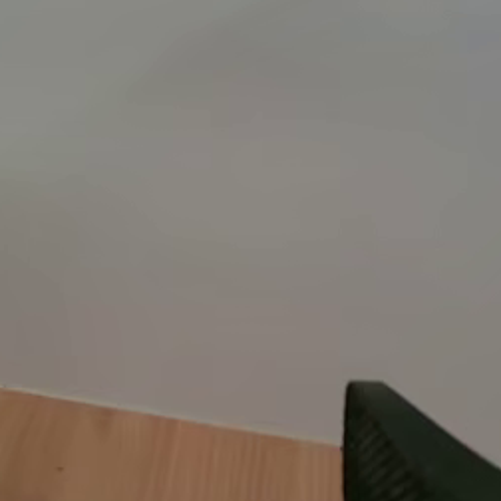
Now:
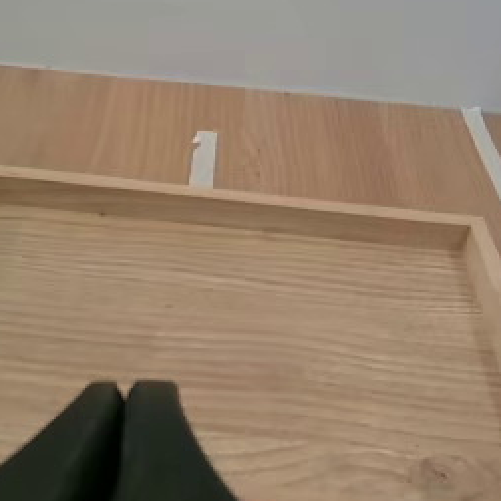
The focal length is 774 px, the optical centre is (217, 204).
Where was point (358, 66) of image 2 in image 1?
hidden
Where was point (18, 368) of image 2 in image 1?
out of view
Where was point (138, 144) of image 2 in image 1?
out of view
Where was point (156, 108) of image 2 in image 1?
[213, 473]
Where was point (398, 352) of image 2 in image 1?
out of view
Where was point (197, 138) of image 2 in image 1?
out of view
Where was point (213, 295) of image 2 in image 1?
out of view
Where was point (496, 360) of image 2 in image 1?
out of view
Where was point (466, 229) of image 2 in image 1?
out of view
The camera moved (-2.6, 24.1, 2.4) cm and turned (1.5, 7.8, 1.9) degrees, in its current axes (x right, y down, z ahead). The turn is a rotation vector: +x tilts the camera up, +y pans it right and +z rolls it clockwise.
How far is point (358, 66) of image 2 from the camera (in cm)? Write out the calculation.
Match in image 1: hidden, so can't triangulate
Estimated depth ≈ 47.4 cm
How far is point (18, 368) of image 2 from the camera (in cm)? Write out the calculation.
Match in image 1: out of view, so can't triangulate
Estimated depth ≈ 27.3 cm
